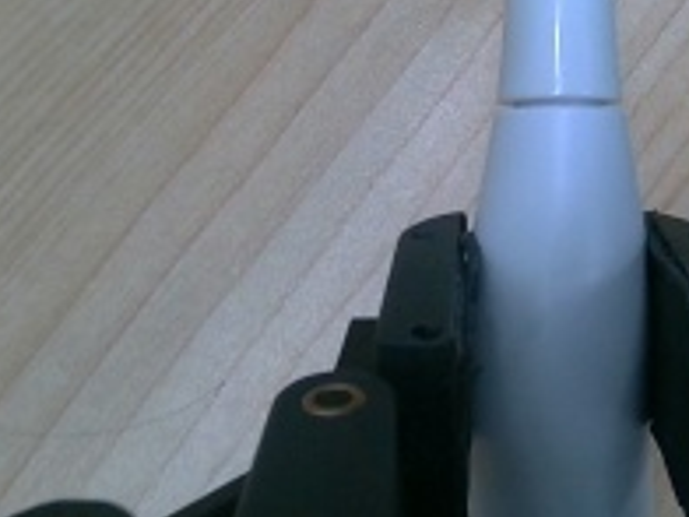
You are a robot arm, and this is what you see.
How far apart are the surface at column 135, row 480 and the electric toothbrush at column 560, row 167 in real space, point to point? 9.4cm
